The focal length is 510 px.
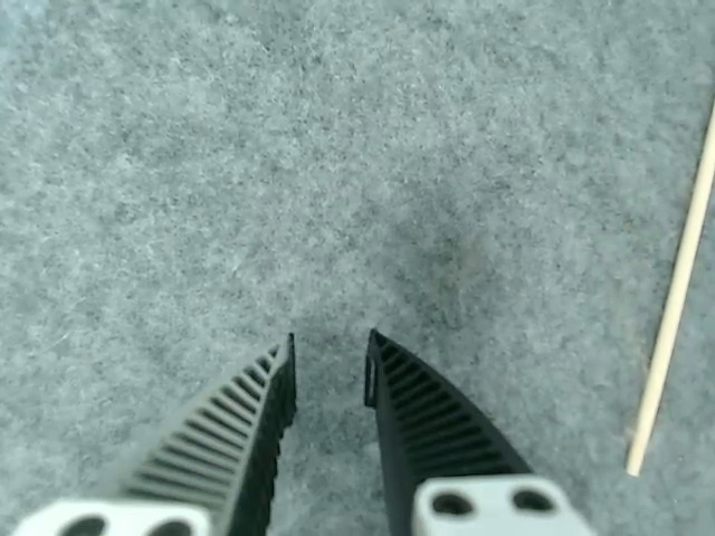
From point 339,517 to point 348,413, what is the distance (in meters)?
0.028

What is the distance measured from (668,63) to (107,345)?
19.4 cm

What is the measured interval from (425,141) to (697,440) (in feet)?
0.437

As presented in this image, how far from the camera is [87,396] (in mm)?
130

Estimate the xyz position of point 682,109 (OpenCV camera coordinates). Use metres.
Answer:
(0.112, -0.051, 0.169)

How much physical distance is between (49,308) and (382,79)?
11.2 centimetres

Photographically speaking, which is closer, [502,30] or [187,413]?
[187,413]

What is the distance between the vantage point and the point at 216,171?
141 mm

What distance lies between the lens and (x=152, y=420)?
13.2 centimetres

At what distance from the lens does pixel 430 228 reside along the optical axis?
0.503 ft

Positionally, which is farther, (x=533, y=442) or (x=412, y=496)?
(x=533, y=442)

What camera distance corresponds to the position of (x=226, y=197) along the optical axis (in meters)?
0.141

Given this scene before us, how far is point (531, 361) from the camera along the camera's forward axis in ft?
0.515

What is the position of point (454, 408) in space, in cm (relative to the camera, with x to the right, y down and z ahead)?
(2.0, 2.7, 9.5)

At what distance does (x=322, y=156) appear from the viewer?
0.148 metres

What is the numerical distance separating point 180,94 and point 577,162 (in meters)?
0.122

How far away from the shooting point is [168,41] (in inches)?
5.52

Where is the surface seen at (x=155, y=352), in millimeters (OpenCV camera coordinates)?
(-50, 24, 134)

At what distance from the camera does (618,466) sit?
0.529 feet

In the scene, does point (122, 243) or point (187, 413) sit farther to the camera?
point (122, 243)

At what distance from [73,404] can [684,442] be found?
185mm
